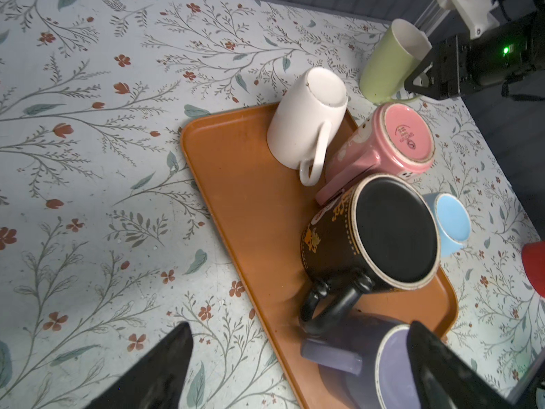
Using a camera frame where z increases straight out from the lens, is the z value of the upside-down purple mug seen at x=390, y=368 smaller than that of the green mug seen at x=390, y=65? yes
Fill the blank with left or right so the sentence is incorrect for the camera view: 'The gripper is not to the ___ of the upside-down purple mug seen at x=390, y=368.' left
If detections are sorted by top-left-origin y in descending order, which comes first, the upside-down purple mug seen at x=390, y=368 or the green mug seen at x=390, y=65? the upside-down purple mug
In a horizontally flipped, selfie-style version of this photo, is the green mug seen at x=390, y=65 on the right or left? left
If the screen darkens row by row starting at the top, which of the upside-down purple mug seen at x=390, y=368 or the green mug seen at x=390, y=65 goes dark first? the green mug
